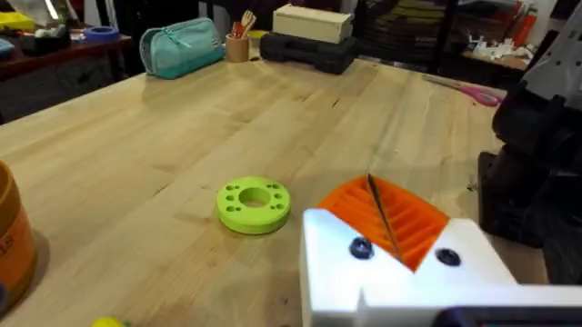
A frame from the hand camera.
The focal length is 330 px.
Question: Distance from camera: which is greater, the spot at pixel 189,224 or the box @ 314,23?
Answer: The box @ 314,23.

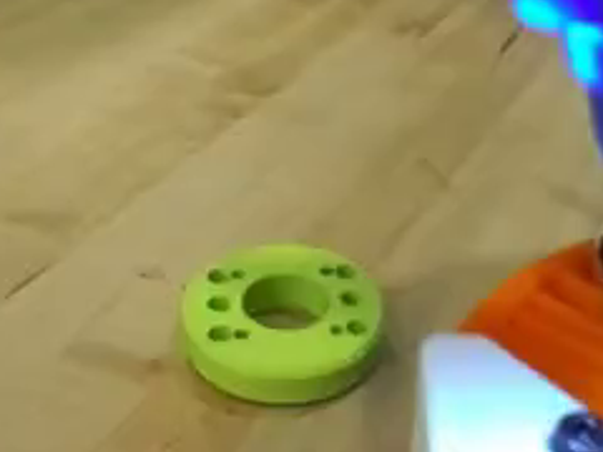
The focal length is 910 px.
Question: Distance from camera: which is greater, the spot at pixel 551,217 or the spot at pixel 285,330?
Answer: The spot at pixel 551,217.

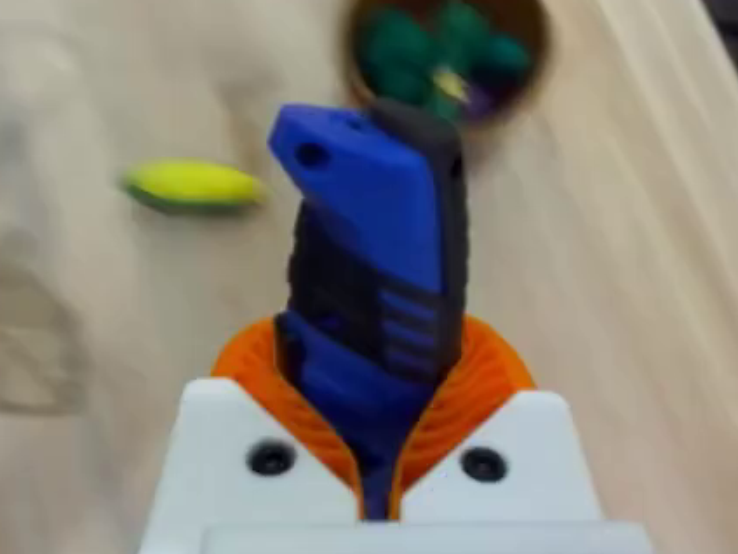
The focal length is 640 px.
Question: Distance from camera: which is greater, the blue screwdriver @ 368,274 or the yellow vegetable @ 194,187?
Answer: The yellow vegetable.

